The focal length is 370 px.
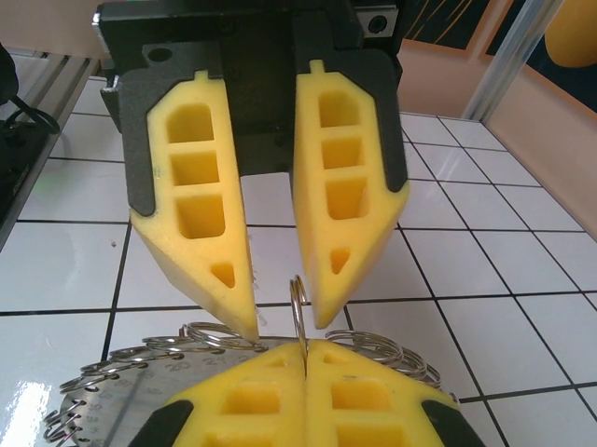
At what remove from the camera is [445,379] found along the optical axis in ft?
1.025

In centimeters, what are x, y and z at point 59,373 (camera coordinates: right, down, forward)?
(-16.7, 10.3, 25.5)

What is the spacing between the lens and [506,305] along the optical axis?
38.8 centimetres

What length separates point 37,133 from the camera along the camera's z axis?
1.380 feet

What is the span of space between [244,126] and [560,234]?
533 millimetres

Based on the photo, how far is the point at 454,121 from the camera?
702mm

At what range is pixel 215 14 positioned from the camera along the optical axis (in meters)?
0.101

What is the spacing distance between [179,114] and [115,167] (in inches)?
14.64

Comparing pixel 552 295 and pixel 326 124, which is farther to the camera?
pixel 552 295

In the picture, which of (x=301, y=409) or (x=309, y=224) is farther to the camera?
(x=309, y=224)

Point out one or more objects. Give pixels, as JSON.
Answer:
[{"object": "small silver split ring", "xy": [299, 298]}, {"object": "keyring", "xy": [112, 370]}]

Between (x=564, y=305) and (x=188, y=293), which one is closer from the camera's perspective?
(x=188, y=293)

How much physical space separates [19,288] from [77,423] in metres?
0.130

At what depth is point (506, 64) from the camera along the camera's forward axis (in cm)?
69.4

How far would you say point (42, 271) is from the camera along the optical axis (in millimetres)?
308

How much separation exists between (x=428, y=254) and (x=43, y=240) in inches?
15.35

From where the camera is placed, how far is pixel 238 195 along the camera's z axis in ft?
0.292

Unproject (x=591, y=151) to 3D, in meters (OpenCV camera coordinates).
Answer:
(0.452, -0.117, 0.562)
